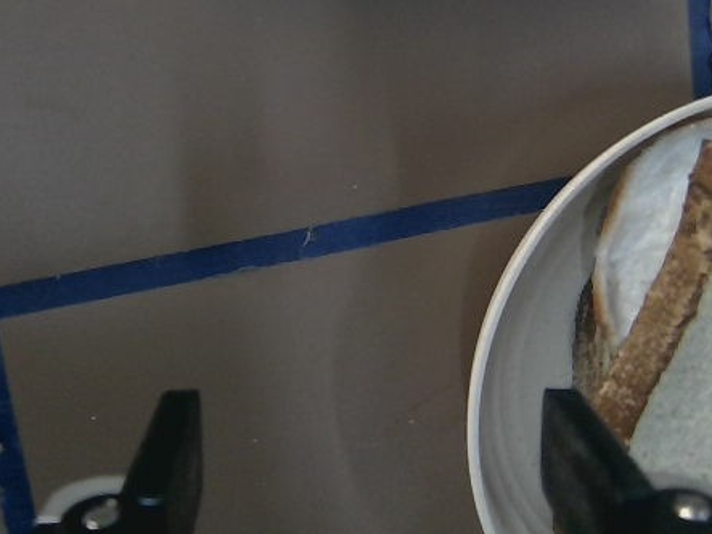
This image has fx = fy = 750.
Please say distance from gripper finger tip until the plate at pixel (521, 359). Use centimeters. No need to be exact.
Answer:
9 centimeters.
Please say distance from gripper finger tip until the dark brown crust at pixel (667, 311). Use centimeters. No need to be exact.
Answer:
10 centimeters.
